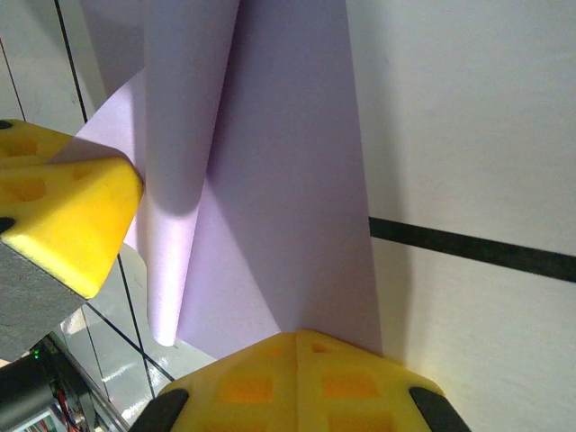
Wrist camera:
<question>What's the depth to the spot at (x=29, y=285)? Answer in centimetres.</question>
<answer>around 9.0cm</answer>
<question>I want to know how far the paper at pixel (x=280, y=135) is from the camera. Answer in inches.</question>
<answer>around 3.0in</answer>
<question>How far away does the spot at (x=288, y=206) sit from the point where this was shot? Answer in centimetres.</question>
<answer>around 8.1cm</answer>
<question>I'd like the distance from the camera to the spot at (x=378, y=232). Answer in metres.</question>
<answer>around 0.068m</answer>
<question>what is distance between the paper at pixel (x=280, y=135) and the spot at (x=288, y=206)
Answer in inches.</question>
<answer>around 0.6in</answer>
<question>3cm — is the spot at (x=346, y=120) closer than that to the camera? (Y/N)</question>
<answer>N</answer>
